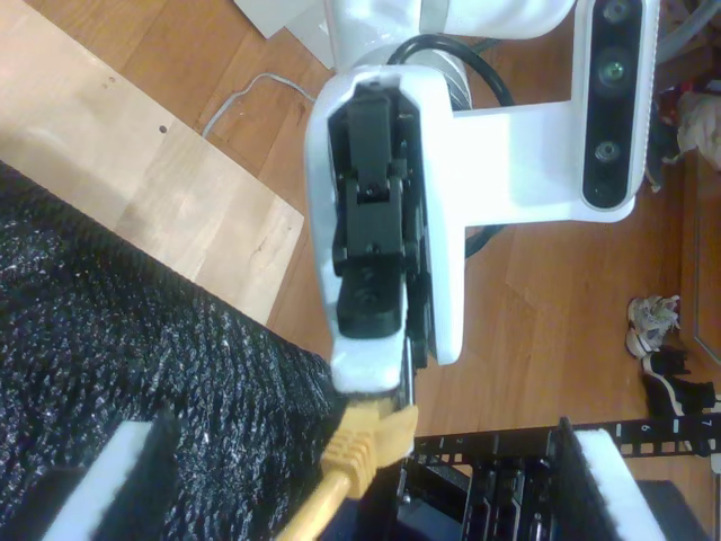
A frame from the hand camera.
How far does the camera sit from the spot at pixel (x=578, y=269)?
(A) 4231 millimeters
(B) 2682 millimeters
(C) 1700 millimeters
B
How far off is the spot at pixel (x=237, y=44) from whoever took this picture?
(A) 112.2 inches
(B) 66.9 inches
B
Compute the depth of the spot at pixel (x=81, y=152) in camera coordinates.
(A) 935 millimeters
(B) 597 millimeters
B
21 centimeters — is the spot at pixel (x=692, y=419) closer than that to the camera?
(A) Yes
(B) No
B
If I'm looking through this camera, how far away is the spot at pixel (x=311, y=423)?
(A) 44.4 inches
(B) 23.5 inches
B
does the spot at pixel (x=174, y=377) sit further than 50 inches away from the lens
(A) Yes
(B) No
B
